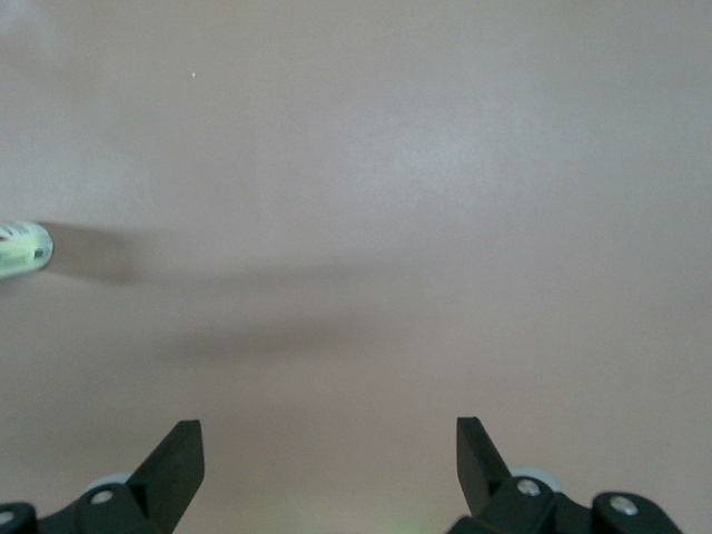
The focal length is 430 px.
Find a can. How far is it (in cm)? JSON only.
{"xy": [26, 241], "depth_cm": 58.1}
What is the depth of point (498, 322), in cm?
64.2
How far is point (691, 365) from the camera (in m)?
0.644
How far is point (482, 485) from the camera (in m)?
0.122
